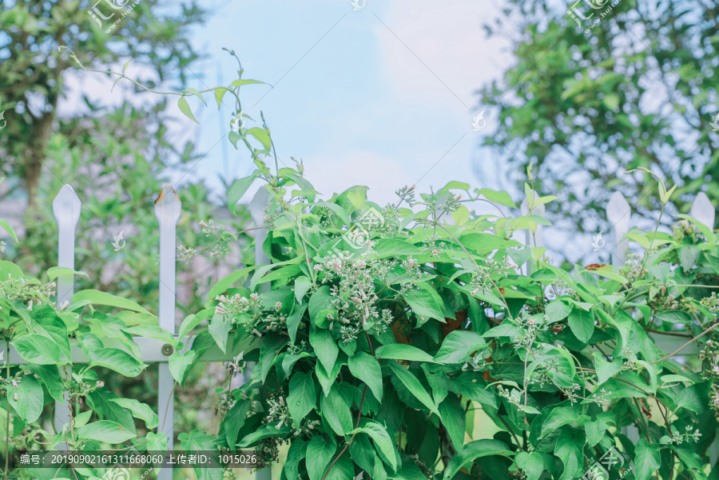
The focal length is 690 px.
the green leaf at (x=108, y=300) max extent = 8.8 cm
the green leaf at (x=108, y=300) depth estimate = 76.9 cm
